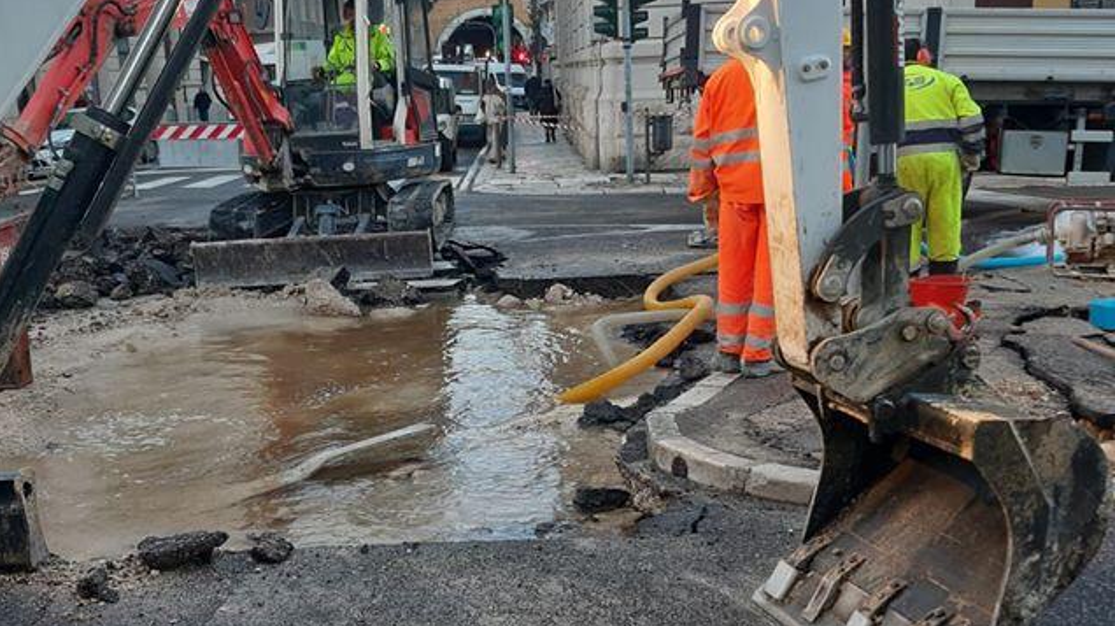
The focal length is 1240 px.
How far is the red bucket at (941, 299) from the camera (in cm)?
625.0
